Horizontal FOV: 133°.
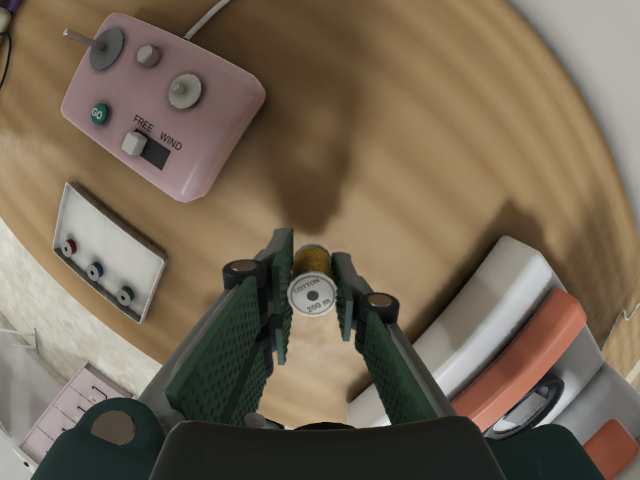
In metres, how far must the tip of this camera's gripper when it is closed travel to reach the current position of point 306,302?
0.01

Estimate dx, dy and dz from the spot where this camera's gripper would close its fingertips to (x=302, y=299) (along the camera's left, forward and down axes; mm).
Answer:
(6, -10, 9)

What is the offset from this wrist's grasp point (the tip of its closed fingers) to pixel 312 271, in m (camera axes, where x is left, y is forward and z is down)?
(0.000, -0.013, -0.009)

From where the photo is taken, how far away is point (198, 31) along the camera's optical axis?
188mm

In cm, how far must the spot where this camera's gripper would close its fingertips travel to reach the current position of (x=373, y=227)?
10.1

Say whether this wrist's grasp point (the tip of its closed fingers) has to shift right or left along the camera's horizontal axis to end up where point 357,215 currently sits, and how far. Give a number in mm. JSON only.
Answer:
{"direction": "right", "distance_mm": 39}

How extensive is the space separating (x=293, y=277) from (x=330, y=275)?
2.3cm

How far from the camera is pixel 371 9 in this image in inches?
7.40

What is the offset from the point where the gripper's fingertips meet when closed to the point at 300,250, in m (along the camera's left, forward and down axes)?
(0.010, 0.035, -0.019)

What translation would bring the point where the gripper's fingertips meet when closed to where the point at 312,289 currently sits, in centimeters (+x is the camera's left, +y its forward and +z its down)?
(0.0, -1.2, 0.2)

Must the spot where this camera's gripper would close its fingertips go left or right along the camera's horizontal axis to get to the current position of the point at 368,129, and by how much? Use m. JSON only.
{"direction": "right", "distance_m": 0.047}

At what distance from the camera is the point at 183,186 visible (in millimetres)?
180

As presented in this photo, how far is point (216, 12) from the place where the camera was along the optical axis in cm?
18.3

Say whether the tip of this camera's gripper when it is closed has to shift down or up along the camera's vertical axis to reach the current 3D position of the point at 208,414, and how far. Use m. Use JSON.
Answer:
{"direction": "down", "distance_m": 0.020}

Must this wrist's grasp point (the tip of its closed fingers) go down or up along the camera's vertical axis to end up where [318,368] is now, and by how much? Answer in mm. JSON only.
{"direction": "down", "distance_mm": 123}

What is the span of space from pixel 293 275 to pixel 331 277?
24 mm

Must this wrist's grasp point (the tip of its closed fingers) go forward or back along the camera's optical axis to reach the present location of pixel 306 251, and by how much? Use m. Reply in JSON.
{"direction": "forward", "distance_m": 0.025}

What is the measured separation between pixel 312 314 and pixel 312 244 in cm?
6.0

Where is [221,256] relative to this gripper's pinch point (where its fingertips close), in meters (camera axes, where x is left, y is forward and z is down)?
(0.090, 0.080, -0.012)

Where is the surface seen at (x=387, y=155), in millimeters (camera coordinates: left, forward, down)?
(-60, 231, -75)
